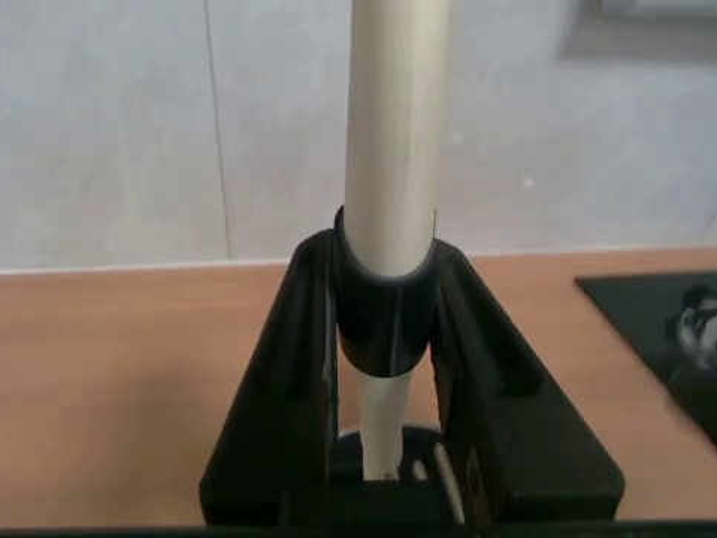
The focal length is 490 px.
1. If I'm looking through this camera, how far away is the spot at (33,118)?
From the viewpoint of this photo, the spot at (33,118) is 56.6 cm away.
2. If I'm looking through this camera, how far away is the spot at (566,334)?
From the viewpoint of this photo, the spot at (566,334) is 66.9 cm away.
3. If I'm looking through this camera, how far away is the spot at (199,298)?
From the viewpoint of this photo, the spot at (199,298) is 63.1 cm away.
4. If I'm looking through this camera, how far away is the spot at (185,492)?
From the viewpoint of this photo, the spot at (185,492) is 41.3 cm away.
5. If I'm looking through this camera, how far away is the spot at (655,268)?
From the viewpoint of this photo, the spot at (655,268) is 84.8 cm away.
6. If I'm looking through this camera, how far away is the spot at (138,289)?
From the viewpoint of this photo, the spot at (138,289) is 62.9 cm away.
